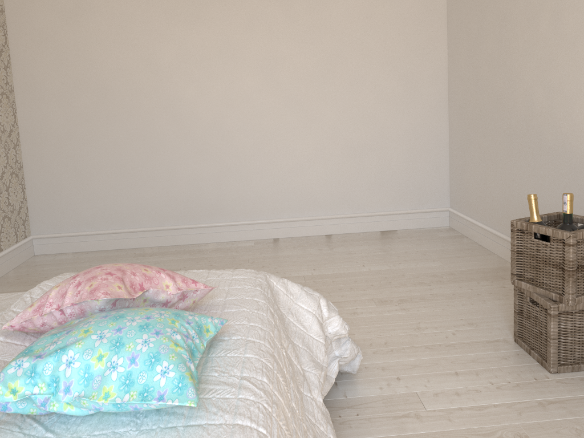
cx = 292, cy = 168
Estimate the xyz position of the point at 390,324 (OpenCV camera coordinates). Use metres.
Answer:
(0.46, 0.73, 2.36)

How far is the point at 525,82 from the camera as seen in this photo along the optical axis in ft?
9.40

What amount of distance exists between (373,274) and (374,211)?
1.07 metres

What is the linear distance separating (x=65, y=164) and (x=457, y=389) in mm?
3224

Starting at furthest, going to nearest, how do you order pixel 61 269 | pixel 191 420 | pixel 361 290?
pixel 61 269, pixel 361 290, pixel 191 420

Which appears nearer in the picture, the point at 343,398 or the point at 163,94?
the point at 343,398

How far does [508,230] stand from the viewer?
317cm

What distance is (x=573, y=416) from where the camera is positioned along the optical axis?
162cm

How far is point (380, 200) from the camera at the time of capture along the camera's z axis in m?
4.08

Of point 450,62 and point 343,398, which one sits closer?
point 343,398

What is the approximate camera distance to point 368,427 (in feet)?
5.30

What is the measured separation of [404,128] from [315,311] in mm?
2629

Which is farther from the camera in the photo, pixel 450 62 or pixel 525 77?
pixel 450 62

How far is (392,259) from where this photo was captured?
132 inches

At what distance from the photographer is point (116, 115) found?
3855 millimetres

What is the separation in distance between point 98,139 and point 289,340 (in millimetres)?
2941

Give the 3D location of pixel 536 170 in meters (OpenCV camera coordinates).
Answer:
(1.36, 0.01, 2.80)

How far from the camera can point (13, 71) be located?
12.4ft

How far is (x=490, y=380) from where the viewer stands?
6.06 feet

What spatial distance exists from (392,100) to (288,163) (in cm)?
96

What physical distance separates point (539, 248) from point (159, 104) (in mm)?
2871

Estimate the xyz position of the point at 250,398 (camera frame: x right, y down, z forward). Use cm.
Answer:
(-8, 43, 94)

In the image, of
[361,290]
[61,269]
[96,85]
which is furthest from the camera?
[96,85]
